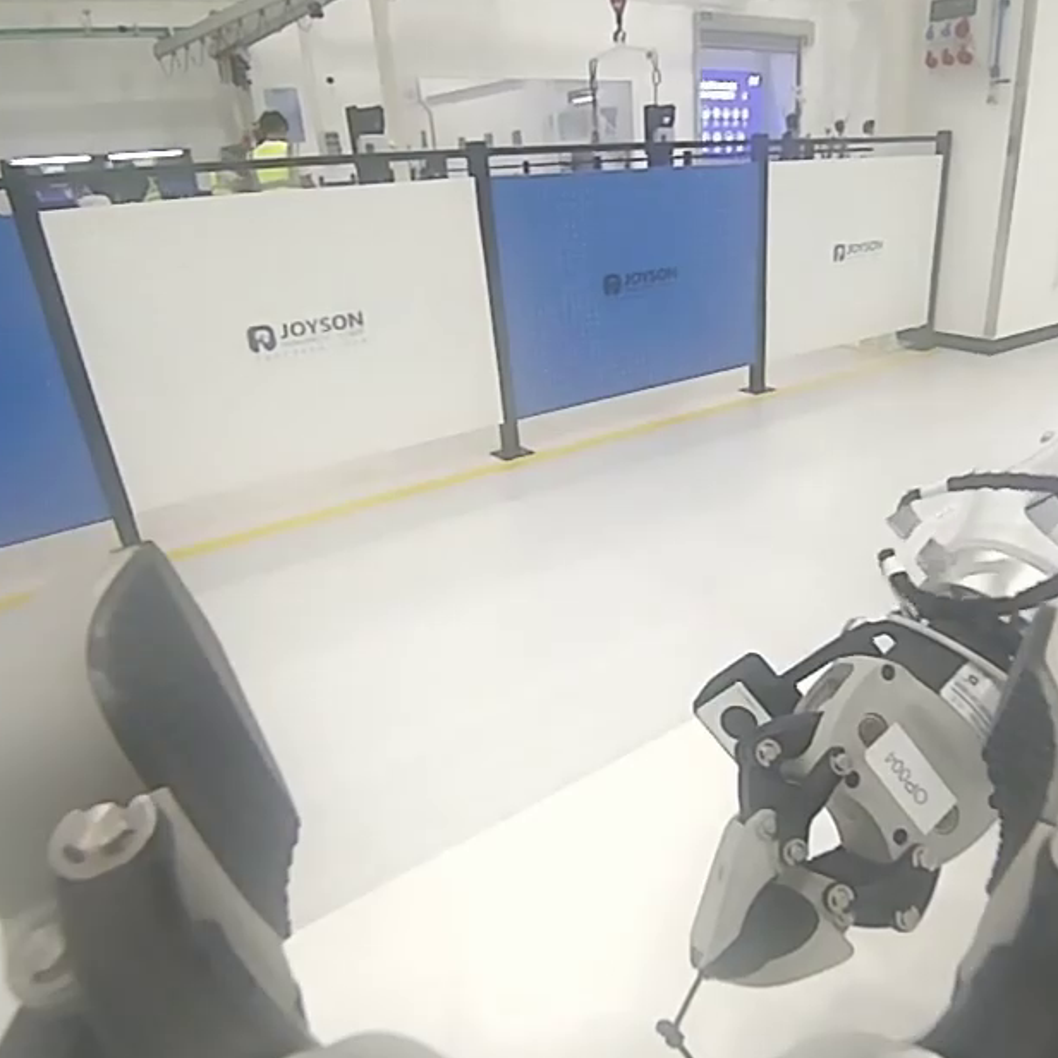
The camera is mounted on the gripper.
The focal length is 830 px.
(1) Estimate the white sign at (260, 339)'s real width, not how big it looks in the image.
[a] 0.45 m [b] 1.99 m [c] 0.22 m [d] 0.95 m
Solution: d
(2) Of the white label at (893, 761) and the white sign at (260, 339), which is a longer way from the camera?
[a] the white label [b] the white sign
Solution: b
(3) What is the true length of the white sign at (260, 339), not its size in pixels?
[a] 2.74 m [b] 0.70 m [c] 1.38 m [d] 5.44 m
Solution: c
